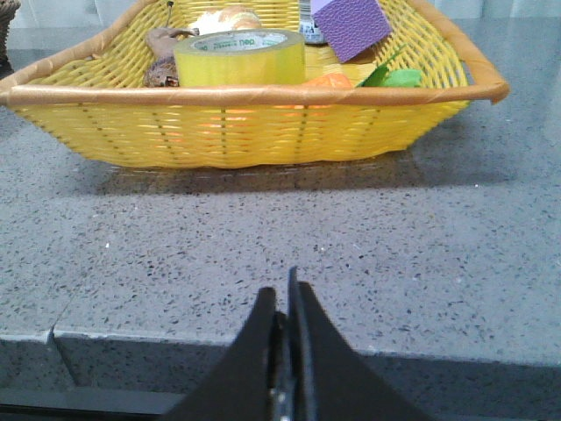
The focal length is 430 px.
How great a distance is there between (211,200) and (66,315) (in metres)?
0.104

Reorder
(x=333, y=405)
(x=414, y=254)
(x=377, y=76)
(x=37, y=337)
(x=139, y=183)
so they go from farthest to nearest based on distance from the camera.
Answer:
(x=377, y=76), (x=139, y=183), (x=414, y=254), (x=37, y=337), (x=333, y=405)

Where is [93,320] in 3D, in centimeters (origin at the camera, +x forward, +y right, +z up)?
(19.1, -8.1, -5.3)

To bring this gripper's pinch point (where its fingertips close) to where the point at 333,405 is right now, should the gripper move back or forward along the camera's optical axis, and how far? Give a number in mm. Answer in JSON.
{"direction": "back", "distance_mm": 53}

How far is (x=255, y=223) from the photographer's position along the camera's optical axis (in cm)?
24.6

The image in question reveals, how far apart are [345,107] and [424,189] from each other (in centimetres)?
7.3

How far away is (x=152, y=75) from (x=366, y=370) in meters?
0.370

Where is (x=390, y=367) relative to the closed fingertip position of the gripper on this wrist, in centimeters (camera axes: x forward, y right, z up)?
(5.8, 4.2, -3.5)

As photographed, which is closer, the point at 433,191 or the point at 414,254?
the point at 414,254

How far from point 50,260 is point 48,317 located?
41 mm

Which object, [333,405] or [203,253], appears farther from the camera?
[203,253]

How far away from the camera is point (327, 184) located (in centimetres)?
27.7

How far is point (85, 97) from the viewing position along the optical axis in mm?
242

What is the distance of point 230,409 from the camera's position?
64 millimetres

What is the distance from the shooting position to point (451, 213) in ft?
0.805

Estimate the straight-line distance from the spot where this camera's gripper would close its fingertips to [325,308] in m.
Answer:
0.079

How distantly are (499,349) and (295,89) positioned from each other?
0.158m

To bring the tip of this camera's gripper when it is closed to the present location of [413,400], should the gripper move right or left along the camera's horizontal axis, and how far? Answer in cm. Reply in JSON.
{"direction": "right", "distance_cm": 5.4}

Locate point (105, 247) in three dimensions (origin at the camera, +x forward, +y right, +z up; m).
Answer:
(0.232, -0.092, -0.025)

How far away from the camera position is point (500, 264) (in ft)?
0.689

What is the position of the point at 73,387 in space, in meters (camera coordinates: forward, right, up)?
(0.201, -0.094, -0.086)

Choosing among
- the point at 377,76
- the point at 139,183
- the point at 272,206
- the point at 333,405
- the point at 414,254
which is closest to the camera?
the point at 333,405

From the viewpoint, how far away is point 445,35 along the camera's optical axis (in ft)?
1.050

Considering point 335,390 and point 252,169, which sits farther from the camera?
point 252,169

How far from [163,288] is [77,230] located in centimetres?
7.7

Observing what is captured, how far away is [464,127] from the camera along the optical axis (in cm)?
34.0

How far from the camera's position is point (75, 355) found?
0.191 meters
